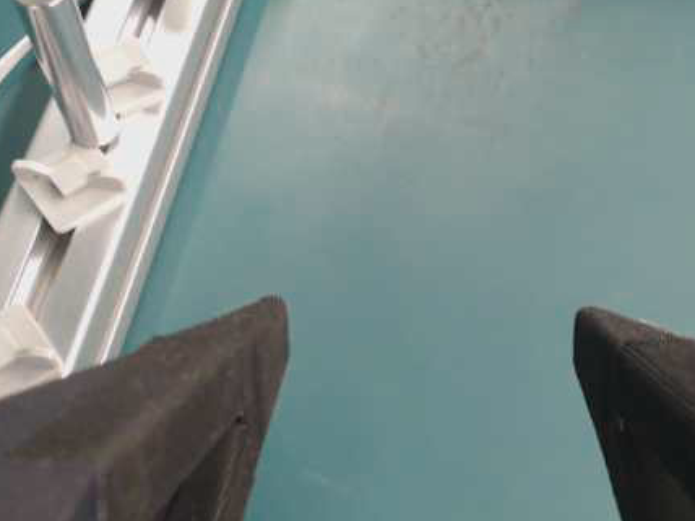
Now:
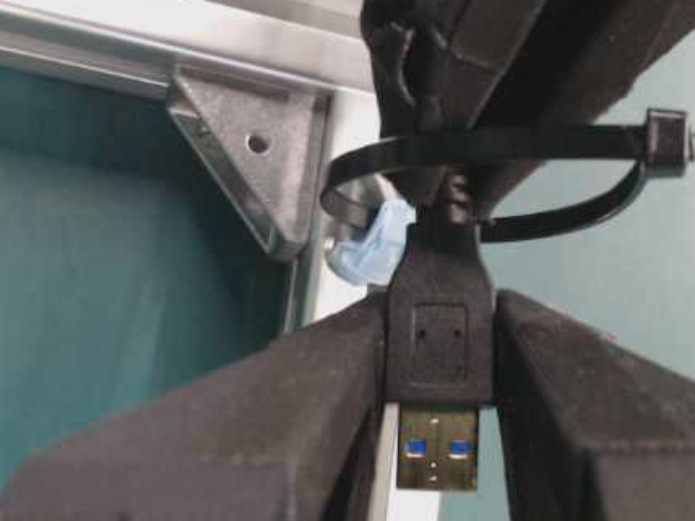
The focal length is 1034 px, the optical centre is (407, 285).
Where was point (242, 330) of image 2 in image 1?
out of view
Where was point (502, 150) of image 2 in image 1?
out of view
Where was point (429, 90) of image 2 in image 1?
out of view
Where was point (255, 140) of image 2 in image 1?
out of view
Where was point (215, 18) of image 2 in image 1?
out of view
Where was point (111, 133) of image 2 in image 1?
out of view
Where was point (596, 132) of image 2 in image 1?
out of view
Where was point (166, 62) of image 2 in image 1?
out of view
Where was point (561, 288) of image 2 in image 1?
out of view
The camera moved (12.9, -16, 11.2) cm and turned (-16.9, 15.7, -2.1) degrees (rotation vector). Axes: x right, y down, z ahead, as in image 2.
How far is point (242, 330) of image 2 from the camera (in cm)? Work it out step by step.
In image 1: out of view, so can't triangulate
Depth by eye ≈ 20.9 cm
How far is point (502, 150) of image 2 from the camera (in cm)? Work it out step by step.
In image 1: out of view, so can't triangulate
Depth by eye ≈ 12.9 cm
